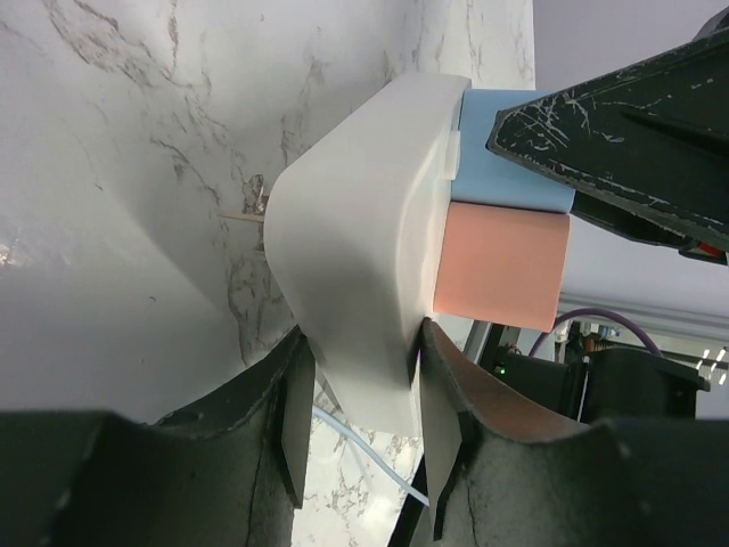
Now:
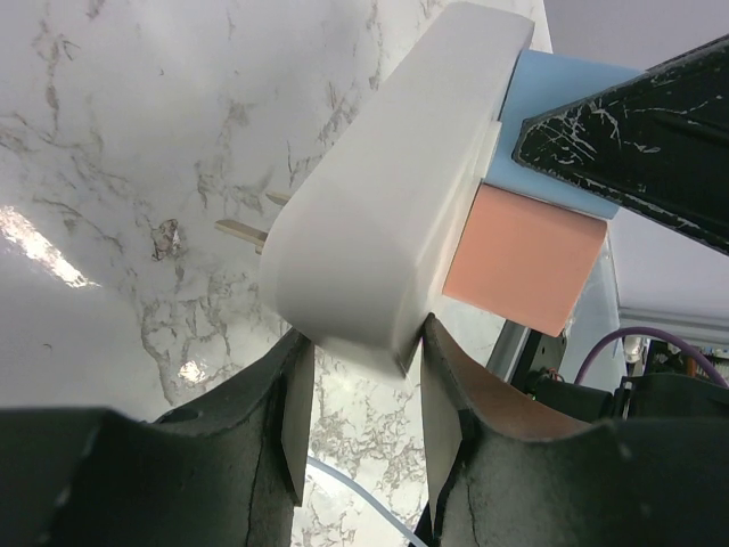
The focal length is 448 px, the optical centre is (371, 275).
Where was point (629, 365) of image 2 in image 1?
[557, 343]
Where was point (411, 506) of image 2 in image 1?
[407, 470]
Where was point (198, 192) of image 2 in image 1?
[281, 148]
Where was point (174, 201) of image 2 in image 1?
[263, 155]
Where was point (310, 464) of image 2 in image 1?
[342, 428]
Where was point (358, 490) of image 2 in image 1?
[372, 456]
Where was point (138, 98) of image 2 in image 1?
[242, 42]
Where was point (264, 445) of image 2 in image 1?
on the gripper
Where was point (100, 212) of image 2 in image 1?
[204, 160]
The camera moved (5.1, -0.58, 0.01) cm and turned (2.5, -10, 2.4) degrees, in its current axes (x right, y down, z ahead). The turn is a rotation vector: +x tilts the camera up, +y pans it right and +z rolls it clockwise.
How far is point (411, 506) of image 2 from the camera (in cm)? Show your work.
Same point in image 1: (407, 470)
Lens distortion: small
Corrected for the turn = (407, 470) rotated by (-2.5, 10, -2.4) degrees = (498, 497)
Shift in x = 498 - 411 = 87 px
Pixels from centre = 498 - 371 = 127 px
Depth = (focal length · move right - pixels from centre · move ahead) / shift = (448 · 5.1 - 127 · 0.01) / 87 = (2284.8 - 1.27) / 87 = 2283.53 / 87 = 26.2 cm
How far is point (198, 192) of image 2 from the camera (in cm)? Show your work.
Same point in image 1: (281, 148)
Lens distortion: small
Corrected for the turn = (281, 148) rotated by (-2.5, 10, -2.4) degrees = (356, 173)
Shift in x = 356 - 198 = 158 px
Pixels from centre = 356 - 371 = -15 px
Depth = (focal length · move right - pixels from centre · move ahead) / shift = (448 · 5.1 - (-15) · 0.01) / 158 = (2284.8 - (-0.15)) / 158 = 2284.95 / 158 = 14.5 cm
